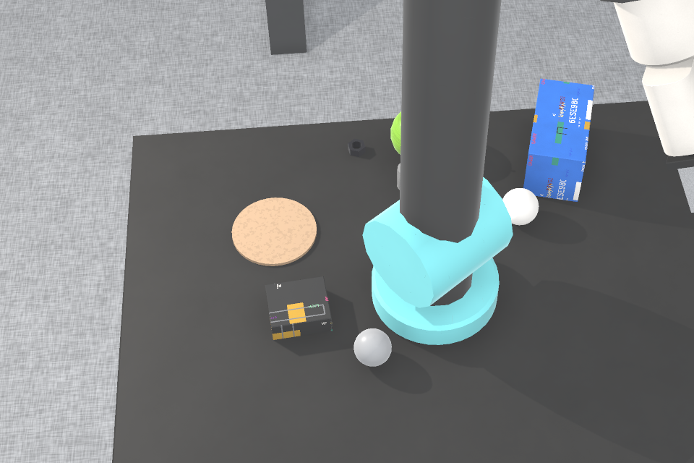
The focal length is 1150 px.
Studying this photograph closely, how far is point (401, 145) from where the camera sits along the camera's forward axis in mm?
1072

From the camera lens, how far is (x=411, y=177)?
108.2 centimetres

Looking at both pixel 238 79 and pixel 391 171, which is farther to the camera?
pixel 238 79

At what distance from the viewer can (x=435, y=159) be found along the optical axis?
1.044 metres

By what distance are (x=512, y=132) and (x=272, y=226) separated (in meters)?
0.327

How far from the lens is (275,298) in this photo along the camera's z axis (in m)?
1.246

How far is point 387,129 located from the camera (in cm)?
143.4

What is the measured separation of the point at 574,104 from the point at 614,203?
125mm

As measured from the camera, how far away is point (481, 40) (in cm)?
94.0

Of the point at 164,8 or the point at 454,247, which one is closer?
the point at 454,247

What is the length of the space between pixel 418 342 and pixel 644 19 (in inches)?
22.67

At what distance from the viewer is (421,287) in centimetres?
115.5

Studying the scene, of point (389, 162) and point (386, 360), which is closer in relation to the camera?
point (386, 360)

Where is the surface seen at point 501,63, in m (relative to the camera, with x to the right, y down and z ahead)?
(0.361, -0.393, 2.691)

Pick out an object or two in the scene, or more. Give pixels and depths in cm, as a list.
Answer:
- box (559, 139): 131.7 cm
- coaster (274, 231): 133.1 cm

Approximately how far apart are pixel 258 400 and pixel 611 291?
406 millimetres

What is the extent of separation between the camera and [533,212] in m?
1.307

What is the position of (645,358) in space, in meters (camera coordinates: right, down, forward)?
(0.316, 0.134, 1.216)
